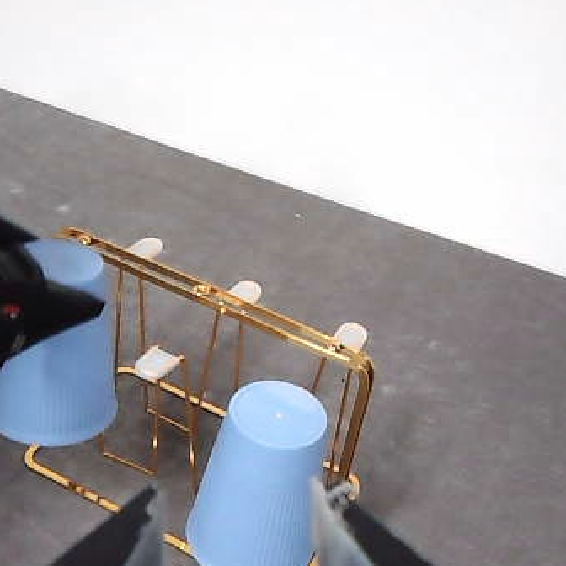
Q1. What left-right and up-down translation of the end effector aligns it with the light blue cup @ (248, 524), leaving depth alone? Reply in plain English.
A1. It needs 0.2cm left and 17.0cm down.

Q2. Still short of the light blue cup @ (248, 524) after the jaws advance 60cm straight ahead? (yes/no)
A2. No

